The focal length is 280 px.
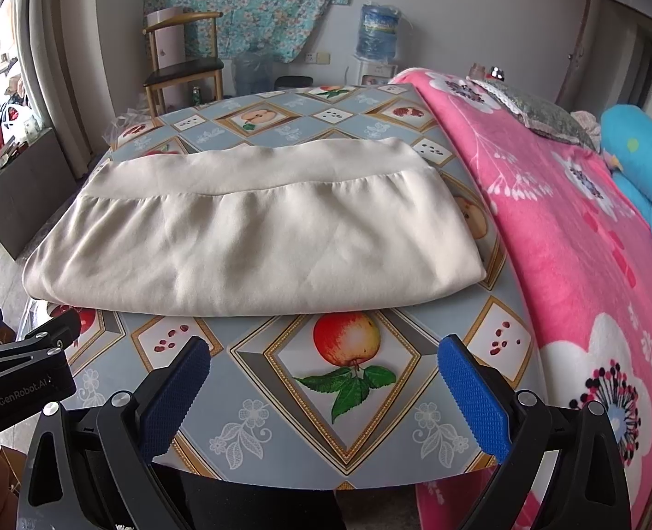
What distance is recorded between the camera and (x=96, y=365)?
0.189m

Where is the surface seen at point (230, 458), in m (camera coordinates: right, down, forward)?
(-0.071, 0.145, 0.168)

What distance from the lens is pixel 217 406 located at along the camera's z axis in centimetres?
19.0

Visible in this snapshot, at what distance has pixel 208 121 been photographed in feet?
1.599

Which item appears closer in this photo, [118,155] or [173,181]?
[173,181]

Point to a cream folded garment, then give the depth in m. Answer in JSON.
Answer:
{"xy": [252, 235], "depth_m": 0.258}

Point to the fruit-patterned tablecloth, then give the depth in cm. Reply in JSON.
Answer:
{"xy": [271, 401], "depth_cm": 19.6}

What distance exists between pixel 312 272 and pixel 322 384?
0.299 ft

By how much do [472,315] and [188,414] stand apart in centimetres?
26.1

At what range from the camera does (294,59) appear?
61.56 inches

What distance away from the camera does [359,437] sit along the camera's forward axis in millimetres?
184

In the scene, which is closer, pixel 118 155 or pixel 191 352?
pixel 191 352

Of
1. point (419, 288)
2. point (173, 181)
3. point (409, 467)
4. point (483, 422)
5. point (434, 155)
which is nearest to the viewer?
point (483, 422)

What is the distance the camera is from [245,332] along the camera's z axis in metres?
0.231

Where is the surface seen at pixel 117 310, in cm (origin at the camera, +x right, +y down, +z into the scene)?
(-19.6, 4.4, 21.3)

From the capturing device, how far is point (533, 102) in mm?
599

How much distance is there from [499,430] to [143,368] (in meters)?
0.253

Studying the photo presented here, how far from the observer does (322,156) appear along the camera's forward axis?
0.319 meters

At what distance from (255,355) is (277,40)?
6.519ft

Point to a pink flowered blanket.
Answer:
(571, 245)
